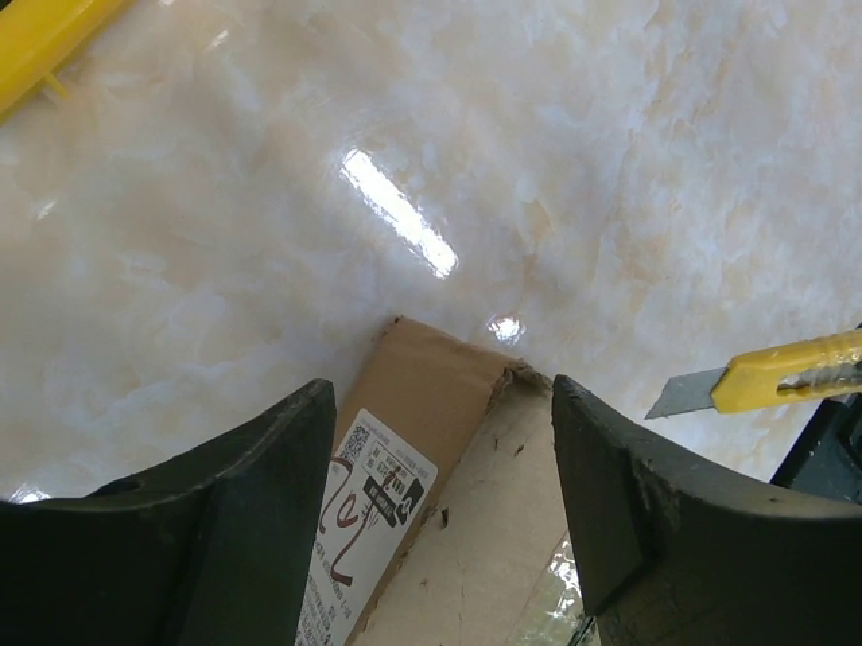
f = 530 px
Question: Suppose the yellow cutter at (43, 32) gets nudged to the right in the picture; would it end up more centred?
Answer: Yes.

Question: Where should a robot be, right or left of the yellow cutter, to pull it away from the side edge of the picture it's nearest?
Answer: Right.

